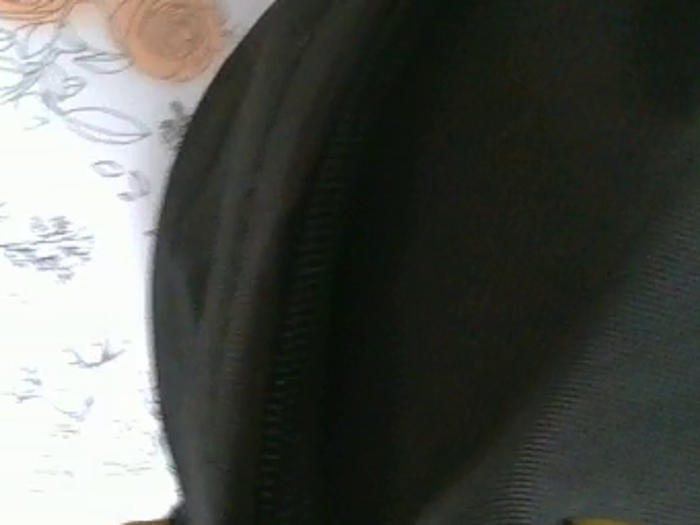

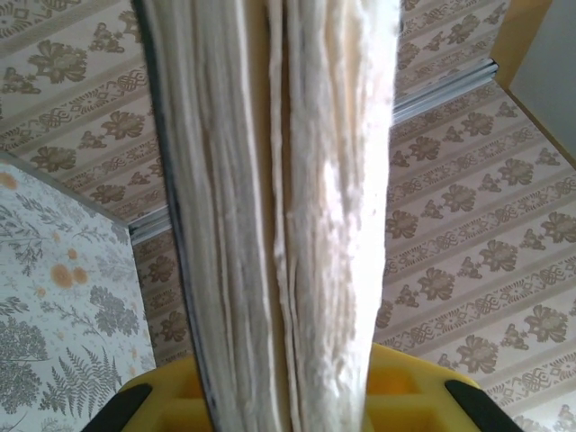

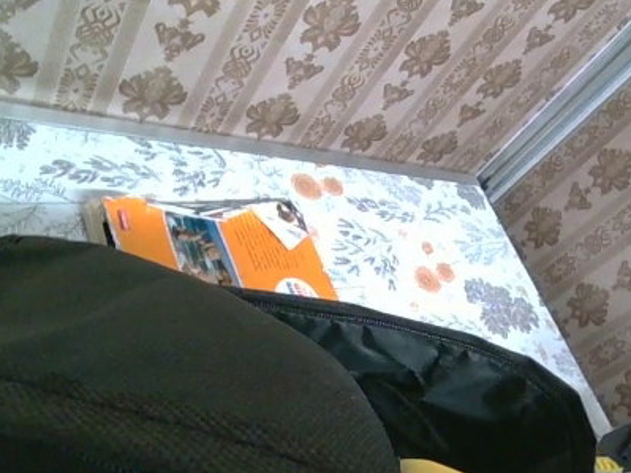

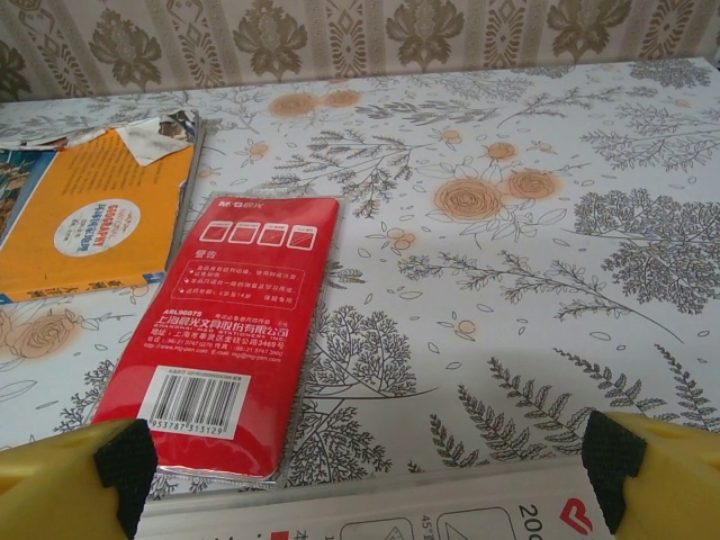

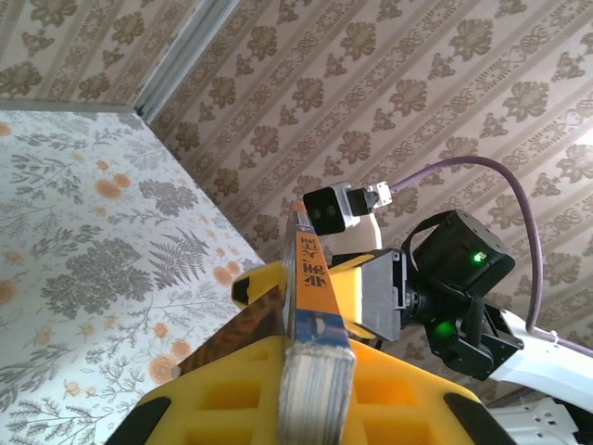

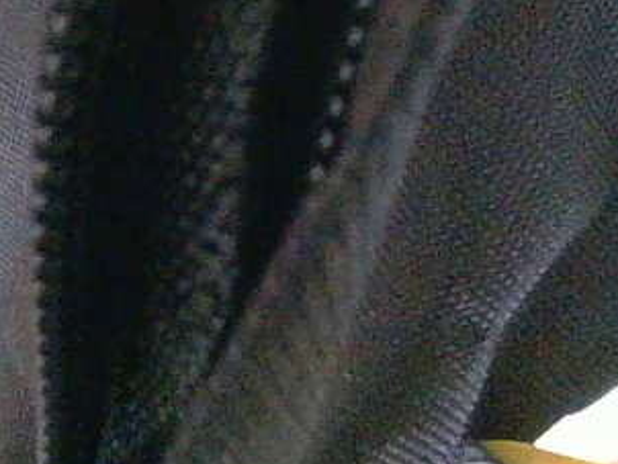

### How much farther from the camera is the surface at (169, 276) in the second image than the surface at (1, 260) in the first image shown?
0.609 m

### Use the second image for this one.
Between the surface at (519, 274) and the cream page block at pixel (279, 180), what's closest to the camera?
the cream page block at pixel (279, 180)

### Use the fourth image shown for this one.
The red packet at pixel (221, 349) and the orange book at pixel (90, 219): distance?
0.143 m

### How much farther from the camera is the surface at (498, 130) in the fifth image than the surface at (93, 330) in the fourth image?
0.415 m

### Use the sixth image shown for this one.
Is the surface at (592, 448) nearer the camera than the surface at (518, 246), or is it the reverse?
the surface at (518, 246)

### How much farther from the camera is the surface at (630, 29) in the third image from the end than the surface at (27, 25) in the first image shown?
0.184 m

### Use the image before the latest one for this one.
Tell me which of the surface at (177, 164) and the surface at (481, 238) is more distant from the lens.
the surface at (177, 164)

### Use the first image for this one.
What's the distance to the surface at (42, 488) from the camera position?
0.212 m

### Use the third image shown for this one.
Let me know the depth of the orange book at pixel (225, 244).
0.596 m

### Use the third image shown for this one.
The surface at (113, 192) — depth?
0.580 m

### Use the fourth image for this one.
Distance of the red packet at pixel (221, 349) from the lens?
0.193 m

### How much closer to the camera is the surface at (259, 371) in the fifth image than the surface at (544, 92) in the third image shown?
0.797 m

